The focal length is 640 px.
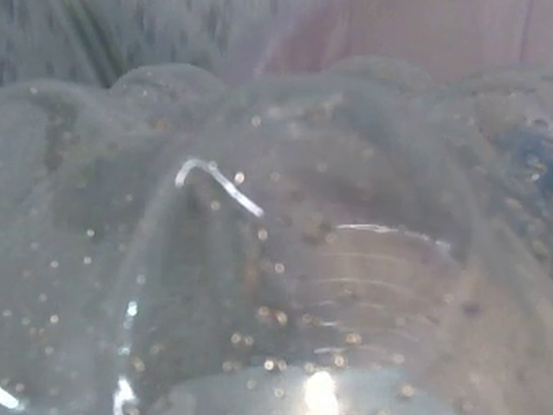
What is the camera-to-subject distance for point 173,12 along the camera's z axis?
712 mm

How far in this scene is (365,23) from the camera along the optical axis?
0.319m

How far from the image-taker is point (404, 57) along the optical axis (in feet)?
1.117

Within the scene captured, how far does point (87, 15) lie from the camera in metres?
0.785

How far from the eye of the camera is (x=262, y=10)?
63.0 centimetres

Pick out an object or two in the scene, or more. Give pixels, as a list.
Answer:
- clear plastic bottle (285, 362)
